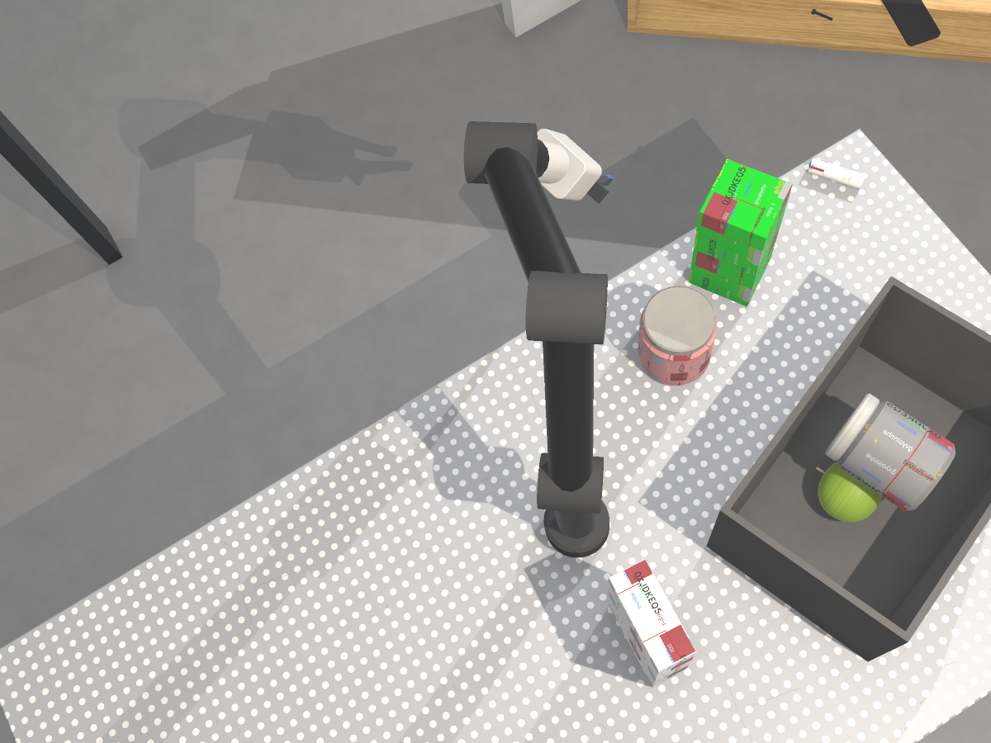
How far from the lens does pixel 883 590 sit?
1163mm

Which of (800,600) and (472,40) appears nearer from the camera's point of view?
(800,600)

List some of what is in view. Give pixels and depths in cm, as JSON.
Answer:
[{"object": "battery", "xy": [836, 173], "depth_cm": 132.3}]

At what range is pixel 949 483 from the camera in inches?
47.06

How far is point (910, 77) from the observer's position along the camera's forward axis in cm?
219.9

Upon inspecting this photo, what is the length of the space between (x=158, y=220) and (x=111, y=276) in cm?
15.0

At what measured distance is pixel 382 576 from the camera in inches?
48.27

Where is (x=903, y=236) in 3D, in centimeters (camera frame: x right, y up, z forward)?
(48.2, 16.0, 130.4)

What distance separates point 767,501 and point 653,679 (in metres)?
0.247

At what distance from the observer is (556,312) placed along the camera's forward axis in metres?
0.830

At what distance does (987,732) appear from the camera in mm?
1768

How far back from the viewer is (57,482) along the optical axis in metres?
2.083

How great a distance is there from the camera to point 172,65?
2395mm

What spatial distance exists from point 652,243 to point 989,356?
3.535 ft

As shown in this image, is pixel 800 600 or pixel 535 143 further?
pixel 800 600

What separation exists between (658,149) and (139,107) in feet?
3.631

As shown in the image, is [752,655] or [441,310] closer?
[752,655]

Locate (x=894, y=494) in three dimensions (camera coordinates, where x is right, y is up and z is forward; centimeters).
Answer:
(39.3, -12.1, 108.6)
